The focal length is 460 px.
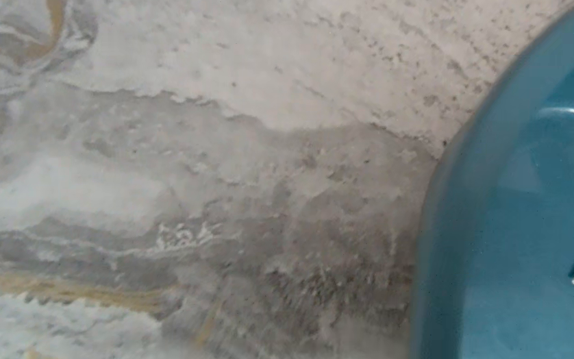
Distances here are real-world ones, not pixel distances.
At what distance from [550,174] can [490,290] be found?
0.033m

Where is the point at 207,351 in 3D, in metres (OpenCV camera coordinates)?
(-0.017, 0.038, 0.125)

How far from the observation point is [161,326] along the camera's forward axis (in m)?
0.125

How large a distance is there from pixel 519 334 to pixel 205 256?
82 millimetres

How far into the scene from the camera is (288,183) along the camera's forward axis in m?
0.118

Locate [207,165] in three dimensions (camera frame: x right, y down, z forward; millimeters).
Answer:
(-17, -4, 119)

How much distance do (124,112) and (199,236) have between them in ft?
0.104

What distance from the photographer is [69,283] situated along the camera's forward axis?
125mm

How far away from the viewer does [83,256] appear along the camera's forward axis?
12.4 centimetres

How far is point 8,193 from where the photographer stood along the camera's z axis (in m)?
0.123

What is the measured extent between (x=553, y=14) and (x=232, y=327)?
111mm

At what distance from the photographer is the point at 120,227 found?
122mm

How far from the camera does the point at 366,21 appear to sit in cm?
11.0

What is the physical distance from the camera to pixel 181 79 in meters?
0.116

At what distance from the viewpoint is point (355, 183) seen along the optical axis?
0.382 ft

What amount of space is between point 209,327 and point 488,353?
7.0 centimetres

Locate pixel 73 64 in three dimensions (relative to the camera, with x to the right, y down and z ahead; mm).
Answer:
(-45, -25, 117)

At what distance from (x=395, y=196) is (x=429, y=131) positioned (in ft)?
0.059
